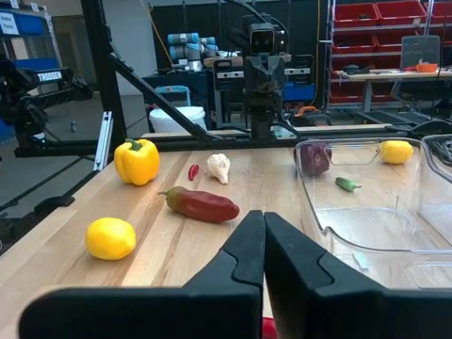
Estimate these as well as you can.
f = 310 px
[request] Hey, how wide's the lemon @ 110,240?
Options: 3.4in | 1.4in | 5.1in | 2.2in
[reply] 2.2in
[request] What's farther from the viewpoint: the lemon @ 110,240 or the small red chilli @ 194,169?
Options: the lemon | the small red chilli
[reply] the small red chilli
